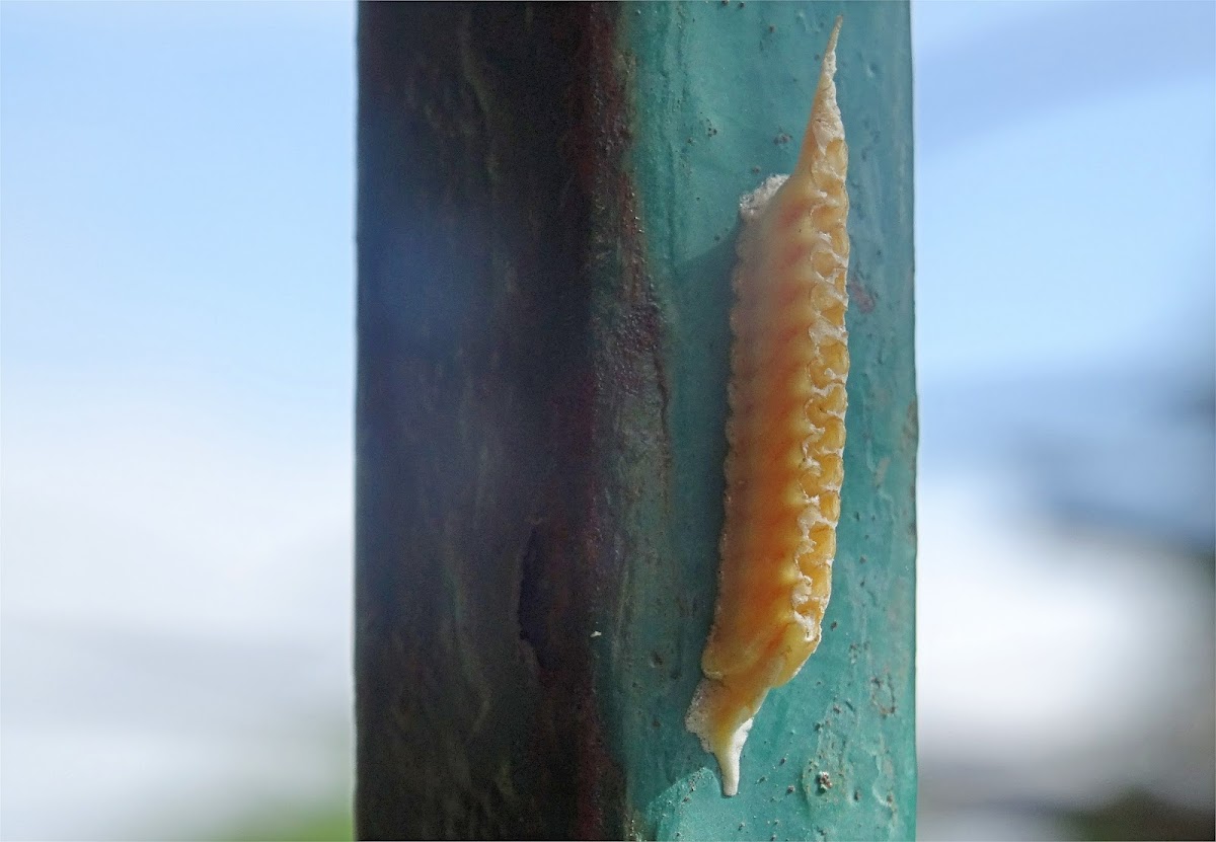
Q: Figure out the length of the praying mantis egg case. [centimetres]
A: Probably 4.5 centimeters.
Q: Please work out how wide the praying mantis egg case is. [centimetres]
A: 0.7 centimeters wide.
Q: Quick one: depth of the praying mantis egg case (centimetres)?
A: Roughly 10.5 centimeters.
